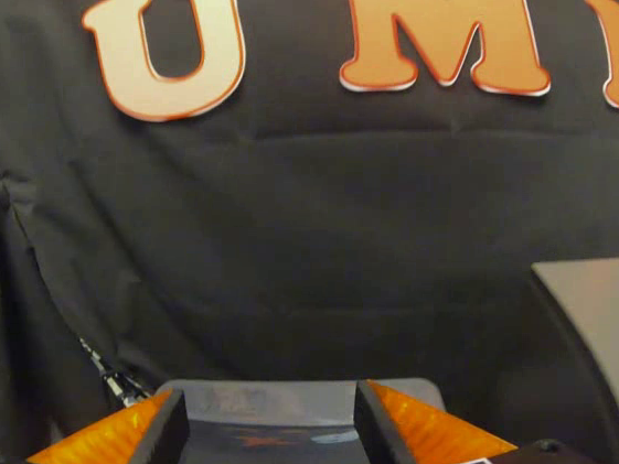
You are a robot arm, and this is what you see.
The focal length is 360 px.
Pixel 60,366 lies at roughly 67.7 centimetres from the camera.
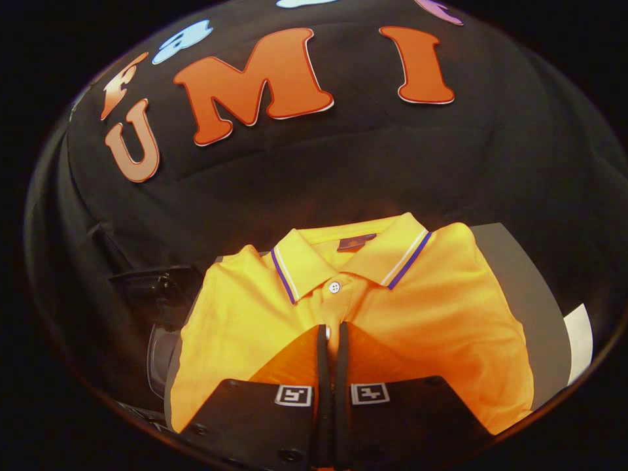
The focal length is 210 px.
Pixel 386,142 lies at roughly 49.2 centimetres from the camera.
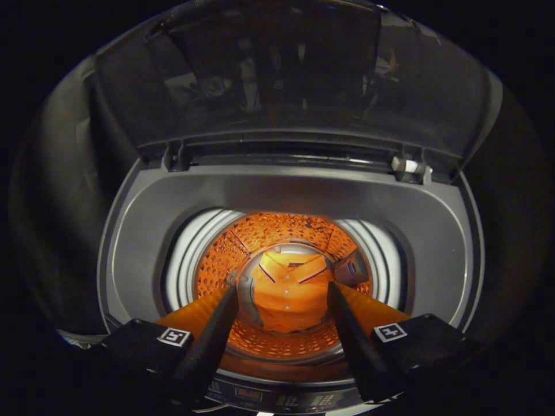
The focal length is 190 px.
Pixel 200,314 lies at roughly 9.5 centimetres from the camera.
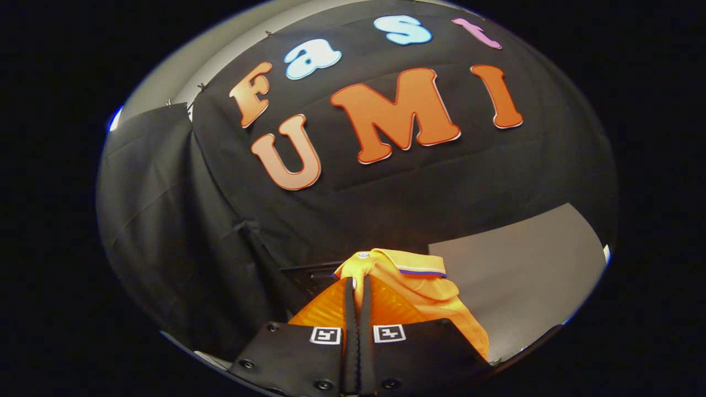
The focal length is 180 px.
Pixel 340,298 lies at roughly 10.4 centimetres from the camera.
